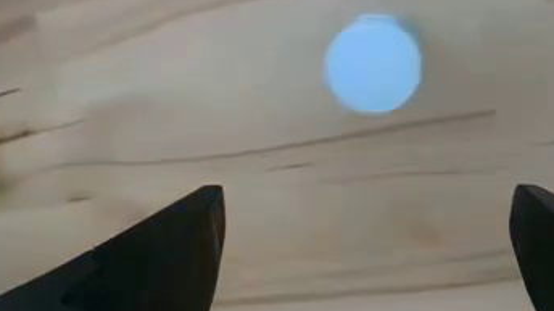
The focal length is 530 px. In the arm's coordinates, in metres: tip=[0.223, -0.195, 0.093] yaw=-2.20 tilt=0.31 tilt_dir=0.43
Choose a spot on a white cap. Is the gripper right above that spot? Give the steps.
White cap: at (374, 53)
Spot straight below the gripper: (416, 114)
Error right in the picture ≈ -0.006 m
Error up in the picture ≈ 0.027 m
Picture right, in the arm's axes = (cos(yaw), sin(yaw)) = (cos(-2.20), sin(-2.20)) = (-0.589, -0.808)
Picture up, in the arm's axes = (-sin(yaw), cos(yaw)) = (0.808, -0.589)
Move = error right * picture right + error up * picture up = -0.006 * (-0.589, -0.808) + 0.027 * (0.808, -0.589) = (0.025, -0.011) m
Goal = tip + move = (0.223, -0.195) + (0.025, -0.011) = (0.248, -0.206) m
Length of the move = sqrt(0.025^2 + (-0.011)^2) = 0.027 m
Lined up (within 0.02 m)? 0.027 >= 0.02, so no
